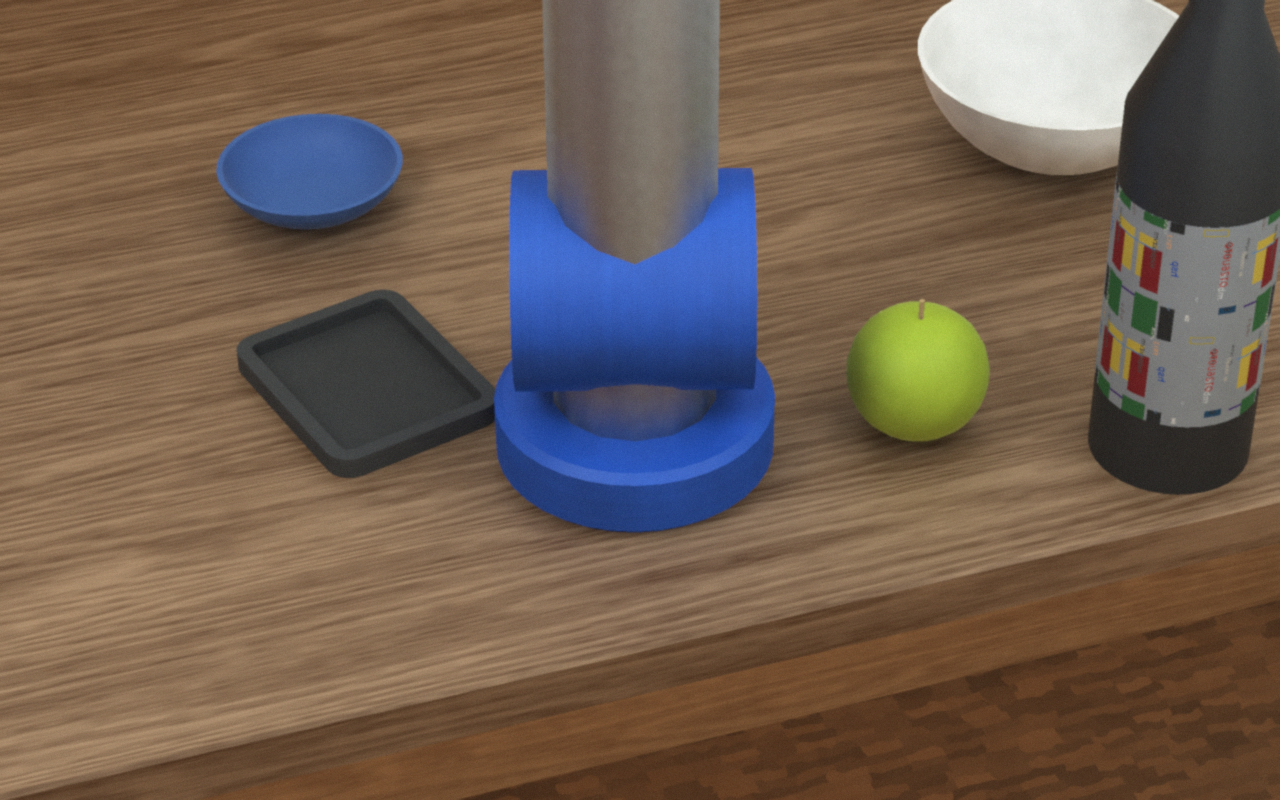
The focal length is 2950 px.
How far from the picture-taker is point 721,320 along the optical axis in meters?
1.294

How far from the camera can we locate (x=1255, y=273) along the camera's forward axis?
1.300 m

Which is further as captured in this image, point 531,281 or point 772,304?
point 772,304

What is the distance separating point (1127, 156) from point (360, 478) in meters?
0.385

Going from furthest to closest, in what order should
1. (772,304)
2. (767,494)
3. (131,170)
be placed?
(131,170) > (772,304) > (767,494)

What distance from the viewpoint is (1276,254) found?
4.288 ft

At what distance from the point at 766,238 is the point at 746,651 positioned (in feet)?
0.982

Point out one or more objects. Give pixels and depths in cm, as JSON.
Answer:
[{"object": "bowl", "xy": [1040, 75], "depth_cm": 164.1}]

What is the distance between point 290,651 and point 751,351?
24.1cm

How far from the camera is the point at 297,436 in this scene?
4.616 feet

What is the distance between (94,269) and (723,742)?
38.00 inches

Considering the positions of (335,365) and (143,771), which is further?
(335,365)

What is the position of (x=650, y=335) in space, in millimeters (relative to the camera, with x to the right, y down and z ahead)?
(5, -28, 1297)

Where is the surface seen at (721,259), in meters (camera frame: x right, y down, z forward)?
(0.036, -0.061, 1.290)

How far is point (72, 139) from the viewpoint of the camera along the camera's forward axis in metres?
1.616

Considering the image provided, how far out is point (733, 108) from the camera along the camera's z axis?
163.7 cm

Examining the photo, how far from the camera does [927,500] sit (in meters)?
1.367

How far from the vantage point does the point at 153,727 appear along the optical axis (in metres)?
1.251
